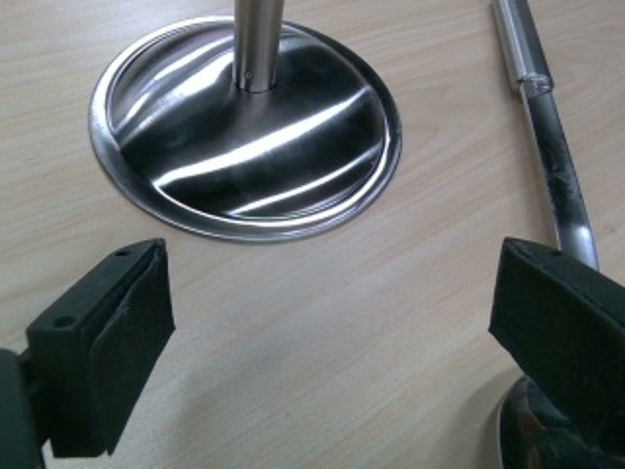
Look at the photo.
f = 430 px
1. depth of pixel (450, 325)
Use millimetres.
170 mm
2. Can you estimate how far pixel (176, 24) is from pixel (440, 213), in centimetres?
16.5 cm
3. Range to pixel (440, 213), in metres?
0.197 m
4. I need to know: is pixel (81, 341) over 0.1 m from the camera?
no
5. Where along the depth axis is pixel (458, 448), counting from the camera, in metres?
0.148 m
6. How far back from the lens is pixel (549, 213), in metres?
0.204 m
